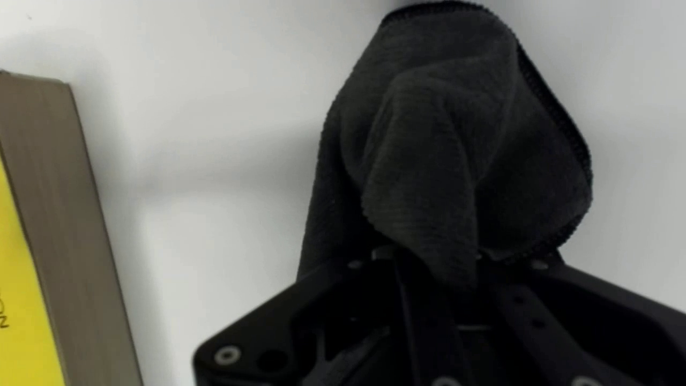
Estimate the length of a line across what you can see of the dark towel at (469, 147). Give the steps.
Physical size ≈ 9.6 cm
Edges: (322, 133), (589, 159)
Size in the image = √((589 − 322)² + (159 − 133)²) = 268 px
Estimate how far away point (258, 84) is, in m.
0.167
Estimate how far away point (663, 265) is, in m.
0.182
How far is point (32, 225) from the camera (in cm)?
13.0
